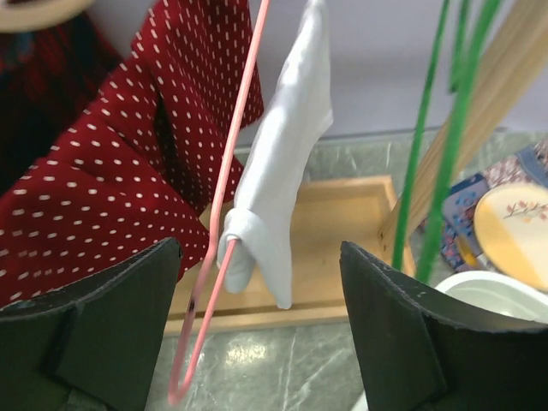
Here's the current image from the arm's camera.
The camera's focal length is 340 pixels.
Along the approach direction, how far is the red polka-dot skirt past the fingertips? [inches]
Answer: 3.2 inches
Question for the scene: gripper goes 4 inches ahead in its facing direction — is the white cloth seen at <297, 117> still beyond it? Return a boolean.
Answer: true
Current distance from fingertips to the plaid garment seen at <48, 90>? [inches]
Answer: 12.8 inches
Must the jaws be moved left so they line up with the red polka-dot skirt? Return a boolean.
Answer: true
How far should you strafe to line up with the white cloth seen at <297, 117>? [inches]
Answer: 1.0 inches right
